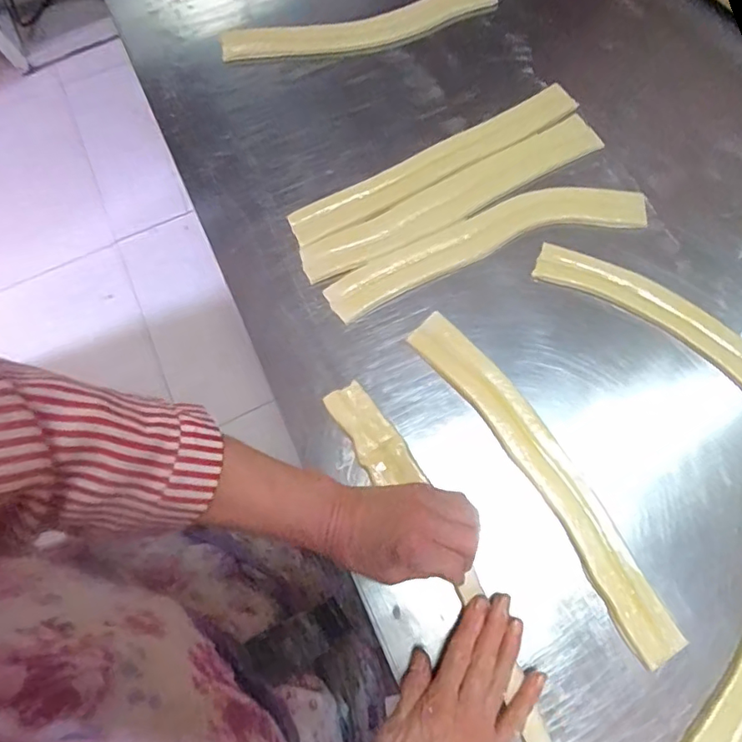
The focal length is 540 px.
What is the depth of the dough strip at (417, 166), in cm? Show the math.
Opposite edges: (294, 234), (570, 99)
True size ≈ 33.5 cm
Size in pixels = sqrt((570 - 294)^2 + (234 - 99)^2) = 307 px
Distance = focal length * true size / size in pixels = 540 * 33.5 / 307 = 58.9 cm
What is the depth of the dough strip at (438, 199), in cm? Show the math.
Opposite edges: (303, 273), (592, 130)
True size ≈ 34.1 cm
Size in pixels = sqrt((592 - 303)^2 + (273 - 130)^2) = 322 px
Distance = focal length * true size / size in pixels = 540 * 34.1 / 322 = 57.2 cm
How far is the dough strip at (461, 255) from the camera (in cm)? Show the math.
Opposite edges: (324, 294), (640, 193)
True size ≈ 33.9 cm
Size in pixels = sqrt((640 - 324)^2 + (294 - 193)^2) = 332 px
Distance = focal length * true size / size in pixels = 540 * 33.9 / 332 = 55.1 cm
